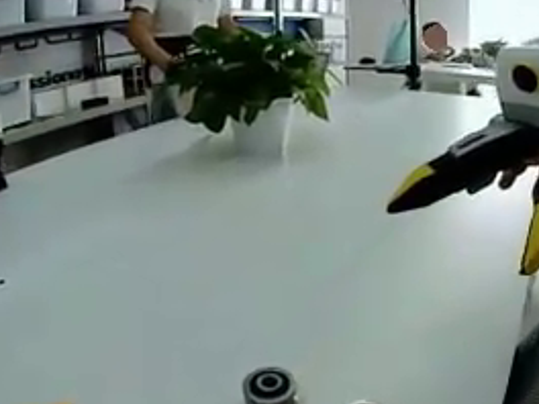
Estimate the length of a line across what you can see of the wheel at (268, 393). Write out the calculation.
True size ≈ 3.9 cm
Edges: (243, 393), (295, 393)
Size in pixels = 295 - 243 = 52 px
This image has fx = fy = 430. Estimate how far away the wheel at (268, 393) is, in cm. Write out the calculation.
Depth = focal length × true size / size in pixels = 430 × 3.9 / 52 = 32.2 cm
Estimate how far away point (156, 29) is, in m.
1.506
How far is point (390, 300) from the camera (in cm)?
44.5
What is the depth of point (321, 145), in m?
1.010
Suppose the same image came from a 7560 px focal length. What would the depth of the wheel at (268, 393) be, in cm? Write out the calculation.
Depth = focal length × true size / size in pixels = 7560 × 3.9 / 52 = 567.0 cm
